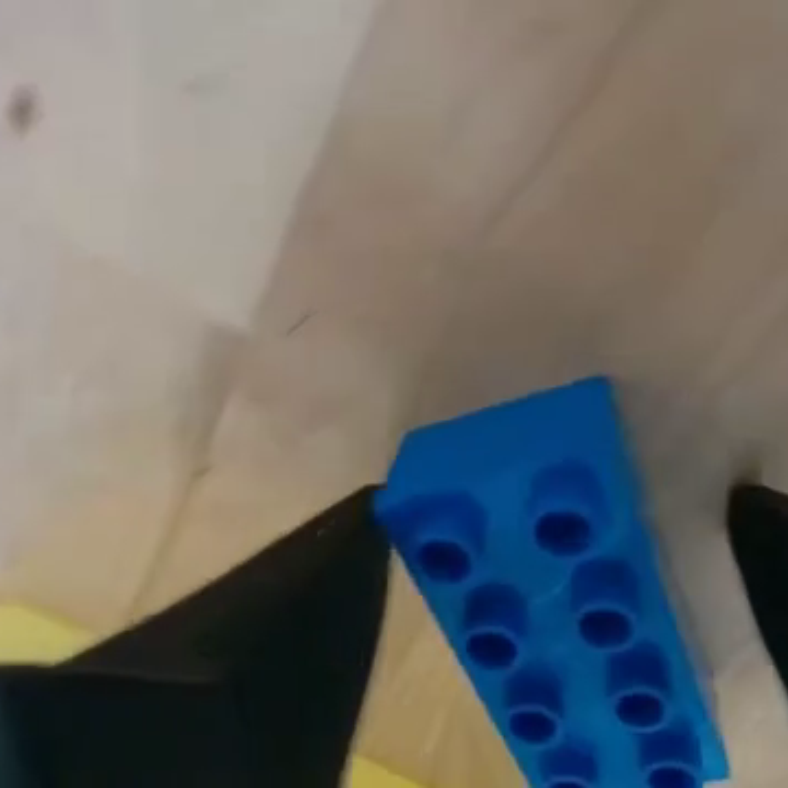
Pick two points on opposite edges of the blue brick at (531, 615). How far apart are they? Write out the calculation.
Actual size ≈ 3.0 cm
Opposite edges: (450, 641), (659, 576)
Size in pixels = √((659 - 450)² + (641 - 576)²) = 219 px
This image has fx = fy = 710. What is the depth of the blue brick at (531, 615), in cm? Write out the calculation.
Distance = focal length × actual size / size in pixels = 710 × 3.0 / 219 = 9.7 cm
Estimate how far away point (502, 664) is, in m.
0.099
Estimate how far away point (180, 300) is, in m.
0.104
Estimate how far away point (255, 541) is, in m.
0.122
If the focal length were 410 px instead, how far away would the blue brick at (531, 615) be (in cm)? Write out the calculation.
Distance = focal length × actual size / size in pixels = 410 × 3.0 / 219 = 5.6 cm
